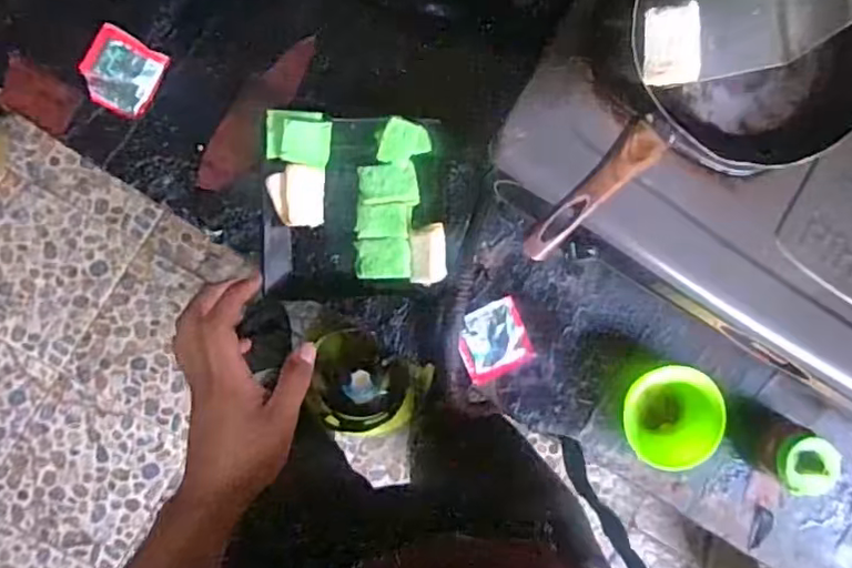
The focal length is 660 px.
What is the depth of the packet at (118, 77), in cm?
71.1
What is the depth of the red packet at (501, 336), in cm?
74.1
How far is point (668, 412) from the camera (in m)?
0.71
